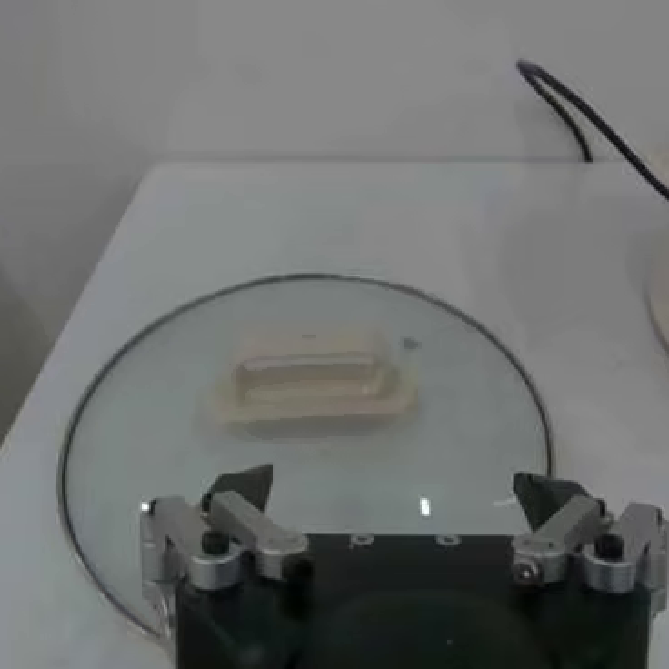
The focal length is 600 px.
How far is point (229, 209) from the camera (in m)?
0.52
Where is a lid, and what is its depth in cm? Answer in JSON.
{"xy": [329, 377], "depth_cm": 31.9}
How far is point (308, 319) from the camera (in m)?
0.41
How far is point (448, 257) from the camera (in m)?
0.48
